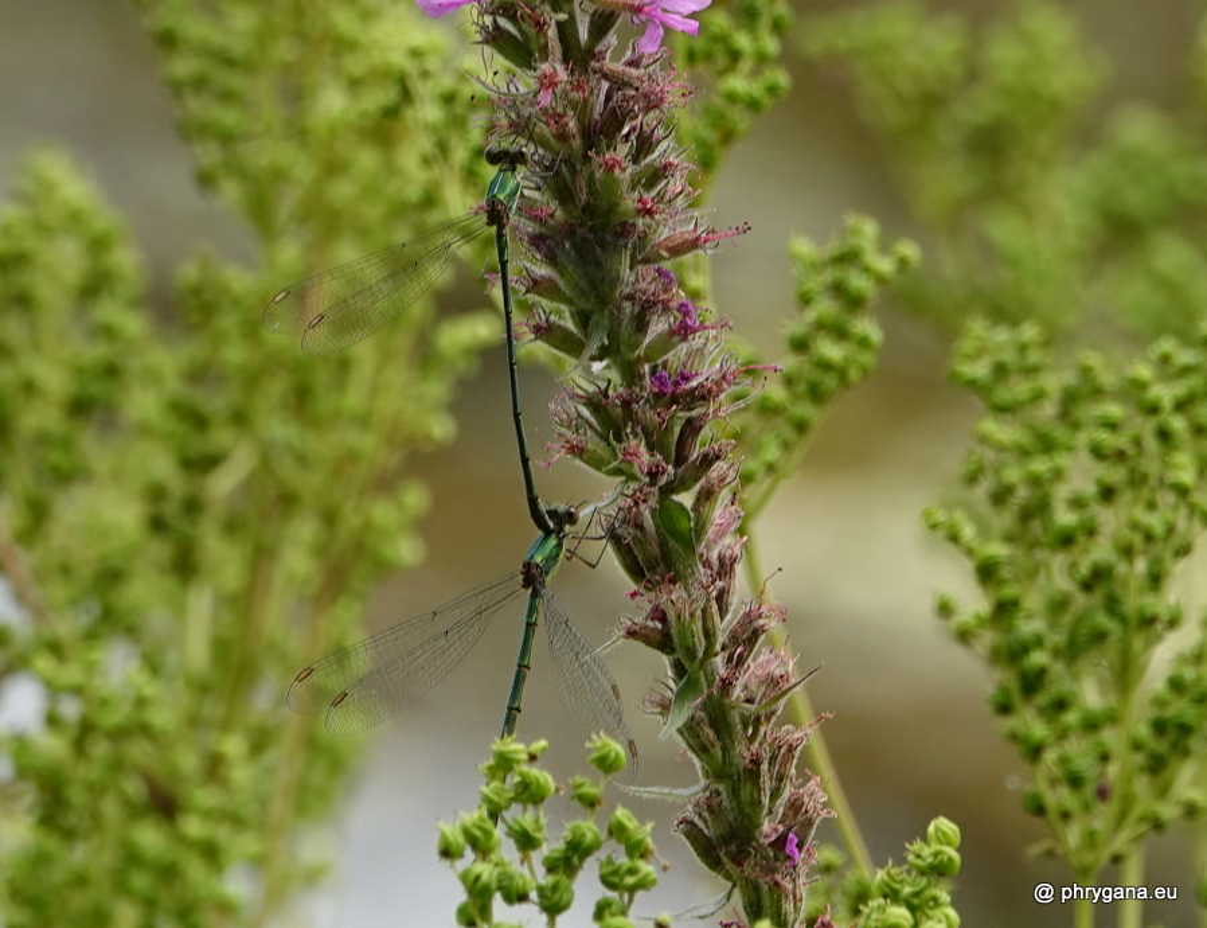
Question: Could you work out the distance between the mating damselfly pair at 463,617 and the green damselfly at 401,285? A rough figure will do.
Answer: approx. 4 centimetres

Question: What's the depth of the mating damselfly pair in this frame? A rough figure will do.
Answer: approx. 23 centimetres

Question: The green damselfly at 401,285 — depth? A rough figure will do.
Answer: approx. 22 centimetres

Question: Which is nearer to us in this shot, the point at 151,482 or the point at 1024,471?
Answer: the point at 1024,471

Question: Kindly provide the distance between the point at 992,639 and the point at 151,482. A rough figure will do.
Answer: approx. 11 centimetres

